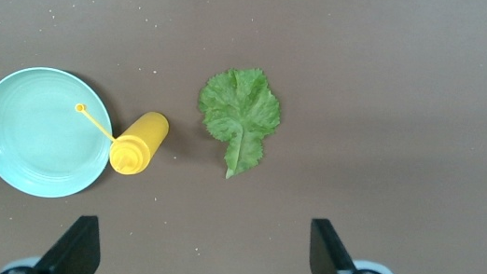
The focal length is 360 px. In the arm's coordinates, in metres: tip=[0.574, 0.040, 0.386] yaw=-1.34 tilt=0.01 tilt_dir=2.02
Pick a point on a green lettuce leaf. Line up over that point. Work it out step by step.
Green lettuce leaf: pixel (241, 116)
Where the gripper would land: (225, 105)
Gap right in the image: about 0.023 m
Gap up in the image: about -0.016 m
Image right, in the arm's axes = (cos(yaw), sin(yaw)) = (cos(-1.34), sin(-1.34)) = (0.229, -0.973)
Image up, in the arm's axes = (-sin(yaw), cos(yaw)) = (0.973, 0.229)
Move = gap right * image right + gap up * image up = 0.023 * (0.229, -0.973) + (-0.016) * (0.973, 0.229) = (-0.010, -0.026) m
New position = tip + move = (0.574, 0.040) + (-0.010, -0.026) = (0.564, 0.014) m
Length of the move = sqrt((-0.010)^2 + (-0.026)^2) = 0.028 m
Lined up already (within 0.02 m)? 0.028 >= 0.02, so no
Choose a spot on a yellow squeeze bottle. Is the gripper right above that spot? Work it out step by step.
Yellow squeeze bottle: pixel (141, 143)
Where the gripper would land: (225, 105)
Gap right in the image: about -0.094 m
Gap up in the image: about -0.023 m
Image right, in the arm's axes = (cos(yaw), sin(yaw)) = (cos(-1.34), sin(-1.34)) = (0.229, -0.973)
Image up, in the arm's axes = (-sin(yaw), cos(yaw)) = (0.973, 0.229)
Move = gap right * image right + gap up * image up = -0.094 * (0.229, -0.973) + (-0.023) * (0.973, 0.229) = (-0.044, 0.086) m
New position = tip + move = (0.574, 0.040) + (-0.044, 0.086) = (0.530, 0.126) m
Length of the move = sqrt((-0.044)^2 + 0.086^2) = 0.097 m
Lined up (within 0.02 m)? 0.097 >= 0.02, so no
